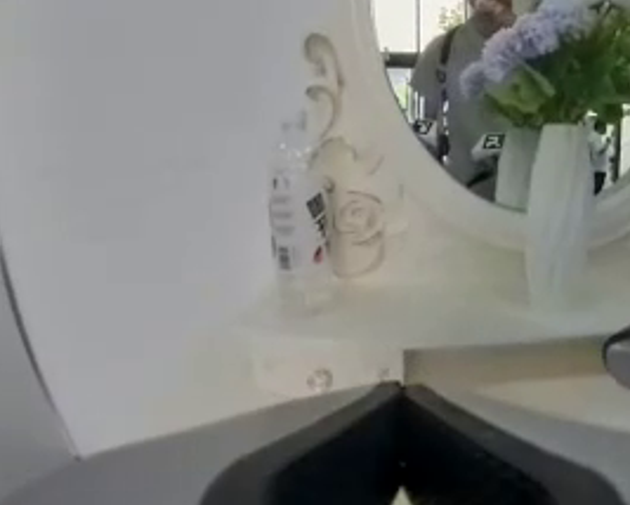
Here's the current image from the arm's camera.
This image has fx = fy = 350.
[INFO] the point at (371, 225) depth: 43.6 cm
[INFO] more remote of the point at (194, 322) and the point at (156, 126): the point at (194, 322)
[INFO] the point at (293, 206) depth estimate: 35.8 cm
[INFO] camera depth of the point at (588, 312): 33.0 cm
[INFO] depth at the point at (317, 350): 37.7 cm
